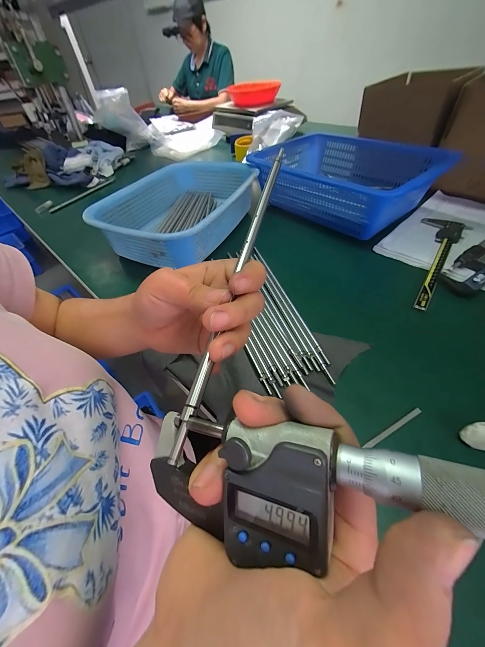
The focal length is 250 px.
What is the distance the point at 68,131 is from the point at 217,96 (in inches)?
27.60

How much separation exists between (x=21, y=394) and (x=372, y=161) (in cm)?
73.4

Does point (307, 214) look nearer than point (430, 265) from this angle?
No

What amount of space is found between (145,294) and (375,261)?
436mm

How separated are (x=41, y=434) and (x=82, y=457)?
3.2 cm

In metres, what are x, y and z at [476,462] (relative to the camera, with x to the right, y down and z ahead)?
(0.214, 0.126, 0.237)

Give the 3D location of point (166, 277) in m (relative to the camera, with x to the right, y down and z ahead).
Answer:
(-0.052, -0.032, 0.170)

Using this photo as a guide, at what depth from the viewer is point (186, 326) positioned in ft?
0.640

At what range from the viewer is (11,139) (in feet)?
3.378

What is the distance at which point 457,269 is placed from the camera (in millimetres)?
396

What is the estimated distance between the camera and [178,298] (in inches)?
6.57

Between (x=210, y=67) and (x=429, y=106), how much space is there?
1040 millimetres

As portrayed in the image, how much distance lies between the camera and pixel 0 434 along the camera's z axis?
136 mm

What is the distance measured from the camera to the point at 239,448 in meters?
0.102

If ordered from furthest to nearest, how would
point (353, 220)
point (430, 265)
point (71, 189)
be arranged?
point (71, 189) → point (353, 220) → point (430, 265)

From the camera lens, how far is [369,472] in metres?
0.090

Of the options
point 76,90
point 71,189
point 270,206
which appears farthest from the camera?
point 76,90

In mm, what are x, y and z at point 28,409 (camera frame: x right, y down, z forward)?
(-129, 51, 152)

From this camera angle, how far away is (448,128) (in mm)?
527

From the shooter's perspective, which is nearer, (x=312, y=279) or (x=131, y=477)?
(x=131, y=477)

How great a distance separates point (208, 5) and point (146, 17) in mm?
342

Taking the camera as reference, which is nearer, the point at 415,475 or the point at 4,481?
the point at 415,475

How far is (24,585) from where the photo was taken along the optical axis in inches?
4.68
